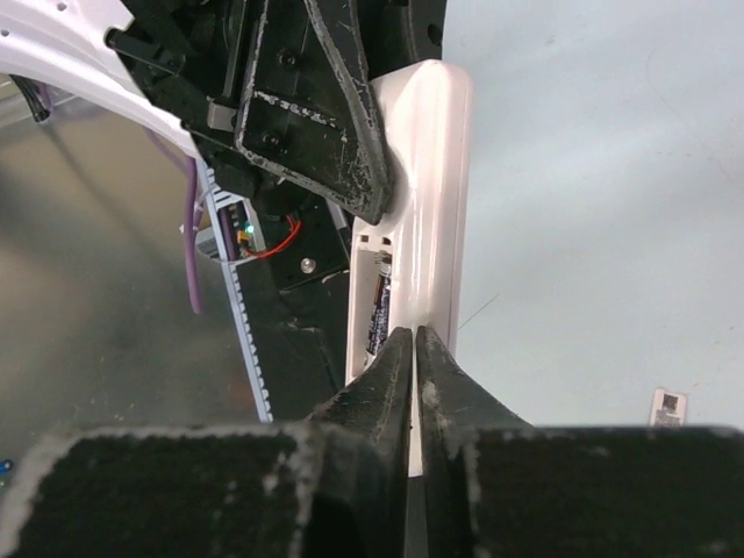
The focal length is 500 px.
gap between jaw tips and the small printed white label at [670, 401] (mm)? A rough figure will do. Tell me briefly.
Answer: 327 mm from the fingertips.
